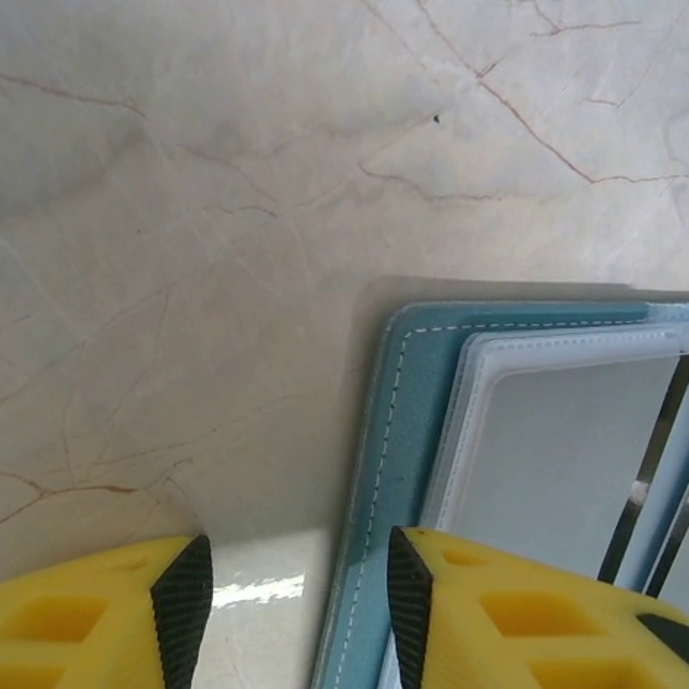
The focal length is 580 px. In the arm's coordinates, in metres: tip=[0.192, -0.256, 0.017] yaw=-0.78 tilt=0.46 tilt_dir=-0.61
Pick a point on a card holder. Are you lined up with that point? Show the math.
Card holder: at (393, 412)
Spot straight below the gripper: (282, 540)
Error right in the image ≈ 0.016 m
Error up in the image ≈ 0.023 m
Image right, in the arm's axes = (cos(yaw), sin(yaw)) = (cos(-0.78), sin(-0.78)) = (0.711, -0.703)
Image up, in the arm's axes = (-sin(yaw), cos(yaw)) = (0.703, 0.711)
Move = error right × image right + error up × image up = 0.016 × (0.711, -0.703) + 0.023 × (0.703, 0.711) = (0.028, 0.005) m
Target = tip + move = (0.192, -0.256) + (0.028, 0.005) = (0.220, -0.251) m
Length of the move = √(0.028² + 0.005²) = 0.028 m
Lined up (within 0.02 m)? 0.028 ≥ 0.02, so no
